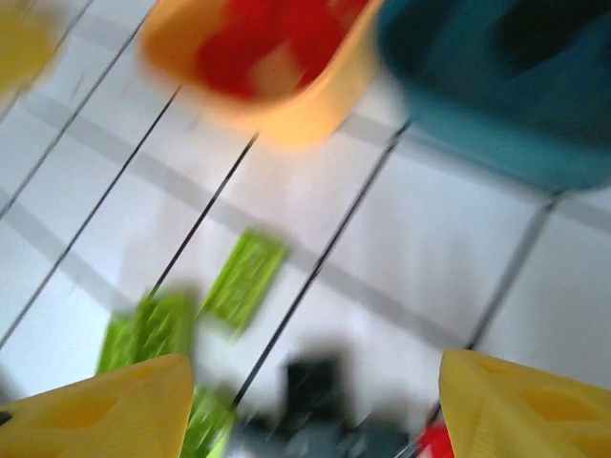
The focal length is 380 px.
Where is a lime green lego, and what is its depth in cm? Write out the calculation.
Pixel: (242, 283)
Opposite edges: (222, 320), (269, 236)
Apparent span = sqrt((269 - 222)^2 + (320 - 236)^2) = 96 px
Physical span ≈ 6.2 cm
Depth = focal length * physical span / apparent span = 380 * 6.2 / 96 = 24.5 cm
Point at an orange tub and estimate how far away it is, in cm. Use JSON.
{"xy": [298, 119], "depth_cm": 22.7}
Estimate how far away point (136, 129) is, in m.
0.334
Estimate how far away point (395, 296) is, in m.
0.222
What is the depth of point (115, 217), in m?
0.309
